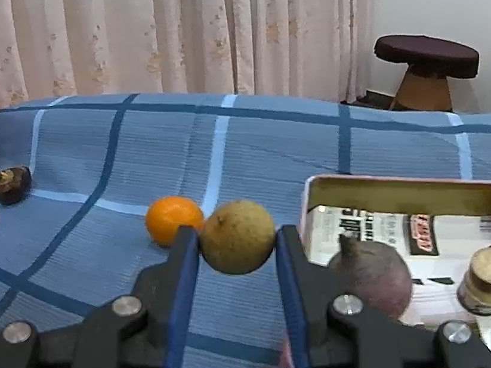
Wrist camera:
So which is further, the stool near x=431, y=58 or the pink tin box?
the stool
Width across the yellow-green fruit near x=236, y=238, please. Answer in centimetres.
about 2.6 cm
What is the depth value of the purple fruit near x=371, y=271 (centimetres)?
about 16.0 cm
